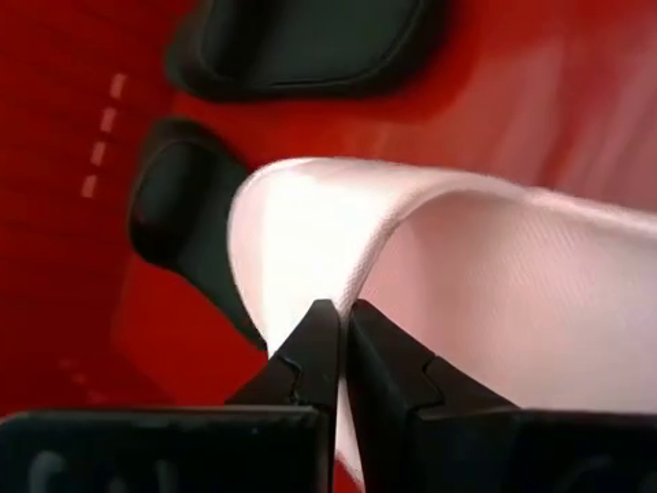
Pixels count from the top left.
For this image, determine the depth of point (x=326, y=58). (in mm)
About 286 millimetres from the camera.
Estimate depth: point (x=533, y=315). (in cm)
14 centimetres.
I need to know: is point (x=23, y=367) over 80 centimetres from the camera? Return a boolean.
false
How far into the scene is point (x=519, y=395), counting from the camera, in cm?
Roughly 15 centimetres from the viewpoint.
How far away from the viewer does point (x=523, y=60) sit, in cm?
Close to 24 centimetres.
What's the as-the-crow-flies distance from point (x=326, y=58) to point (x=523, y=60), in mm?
About 116 millimetres.
